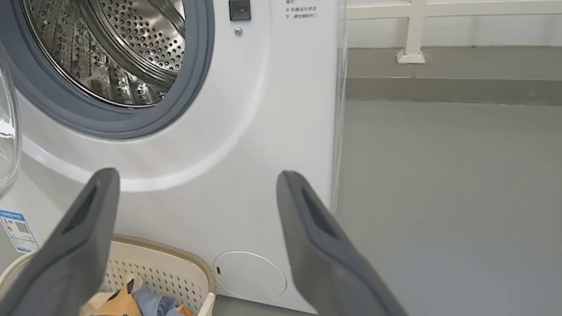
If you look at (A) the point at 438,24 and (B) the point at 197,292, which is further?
(A) the point at 438,24

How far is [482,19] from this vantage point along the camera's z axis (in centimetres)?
123.2

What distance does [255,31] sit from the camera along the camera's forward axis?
0.398 metres

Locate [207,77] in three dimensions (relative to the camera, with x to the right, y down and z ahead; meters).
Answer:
(-0.082, -0.089, 0.440)

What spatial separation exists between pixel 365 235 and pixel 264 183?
0.343 m

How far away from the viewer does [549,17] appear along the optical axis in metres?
1.206

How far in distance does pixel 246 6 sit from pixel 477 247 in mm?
583

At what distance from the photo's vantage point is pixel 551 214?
821 millimetres

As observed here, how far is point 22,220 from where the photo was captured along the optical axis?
0.622 meters

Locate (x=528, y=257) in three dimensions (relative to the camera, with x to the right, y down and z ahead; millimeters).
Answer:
(376, 151, 739)

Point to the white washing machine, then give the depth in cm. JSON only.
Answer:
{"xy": [291, 93], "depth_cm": 41.3}

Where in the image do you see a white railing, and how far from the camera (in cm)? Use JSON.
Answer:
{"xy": [478, 6], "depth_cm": 112.2}

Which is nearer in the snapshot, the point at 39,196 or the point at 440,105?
the point at 39,196

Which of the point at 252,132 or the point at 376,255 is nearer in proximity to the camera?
the point at 252,132

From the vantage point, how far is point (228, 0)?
15.08 inches

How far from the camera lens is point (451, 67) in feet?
3.907

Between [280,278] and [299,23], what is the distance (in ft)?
1.149

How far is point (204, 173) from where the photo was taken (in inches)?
19.54

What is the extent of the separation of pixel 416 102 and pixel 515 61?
0.281m
